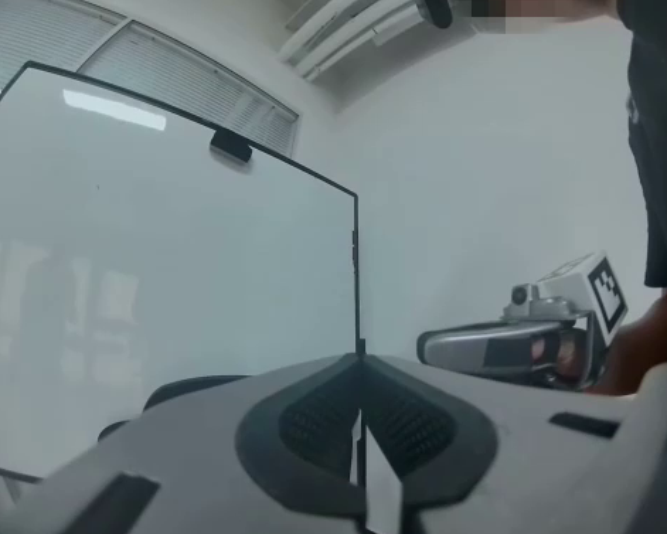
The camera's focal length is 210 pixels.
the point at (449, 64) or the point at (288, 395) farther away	the point at (449, 64)
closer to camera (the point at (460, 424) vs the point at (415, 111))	the point at (460, 424)
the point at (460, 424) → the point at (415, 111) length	47.5 inches
